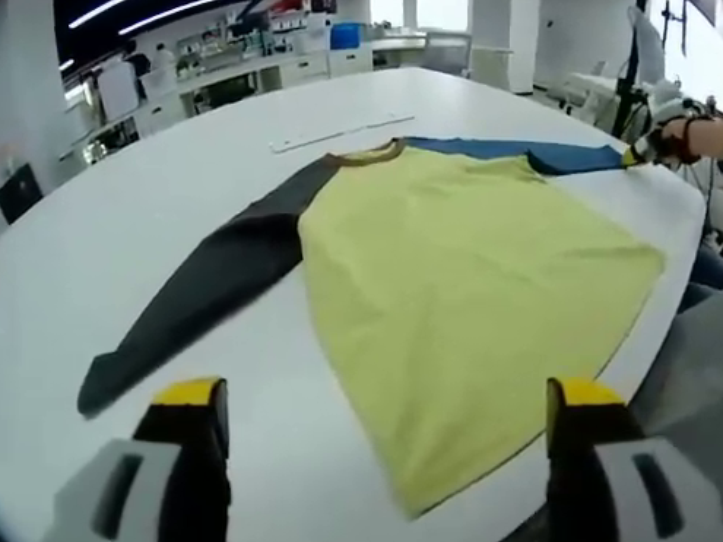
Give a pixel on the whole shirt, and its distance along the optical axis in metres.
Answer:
(472, 289), 0.252 metres

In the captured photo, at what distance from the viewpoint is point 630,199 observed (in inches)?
13.22

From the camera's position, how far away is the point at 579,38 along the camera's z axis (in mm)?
2763

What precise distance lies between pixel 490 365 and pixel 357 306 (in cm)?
11.5

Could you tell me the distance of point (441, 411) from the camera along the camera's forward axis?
0.602ft

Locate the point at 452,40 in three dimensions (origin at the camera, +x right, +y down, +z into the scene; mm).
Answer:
(776, -2054, 2104)

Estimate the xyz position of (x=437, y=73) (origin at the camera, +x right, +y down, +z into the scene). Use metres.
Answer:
(0.280, -0.750, 0.979)

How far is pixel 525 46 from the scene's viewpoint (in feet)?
10.055

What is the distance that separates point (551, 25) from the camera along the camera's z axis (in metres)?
3.025

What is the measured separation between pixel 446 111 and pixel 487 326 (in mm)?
565

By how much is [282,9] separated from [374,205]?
6.700 m

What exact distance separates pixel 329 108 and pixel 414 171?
406mm

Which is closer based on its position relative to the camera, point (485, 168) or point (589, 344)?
point (589, 344)

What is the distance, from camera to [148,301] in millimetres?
277

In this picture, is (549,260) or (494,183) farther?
(494,183)

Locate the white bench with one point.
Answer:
[78,246]

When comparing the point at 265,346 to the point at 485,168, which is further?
the point at 485,168

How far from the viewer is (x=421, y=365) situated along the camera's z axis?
8.26 inches

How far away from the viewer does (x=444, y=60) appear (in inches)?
86.79
